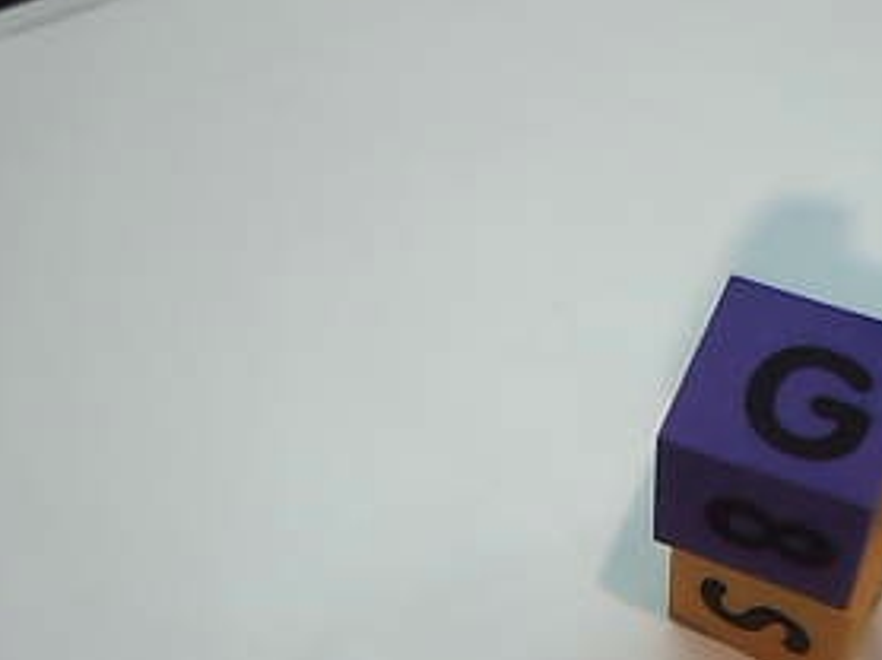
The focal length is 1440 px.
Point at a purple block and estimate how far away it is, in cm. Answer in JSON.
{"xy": [782, 433], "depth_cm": 32.7}
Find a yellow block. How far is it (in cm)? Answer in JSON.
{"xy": [804, 639], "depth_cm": 37.4}
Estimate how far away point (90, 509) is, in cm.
44.5
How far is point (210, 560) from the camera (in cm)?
43.1
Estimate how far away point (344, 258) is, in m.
0.497
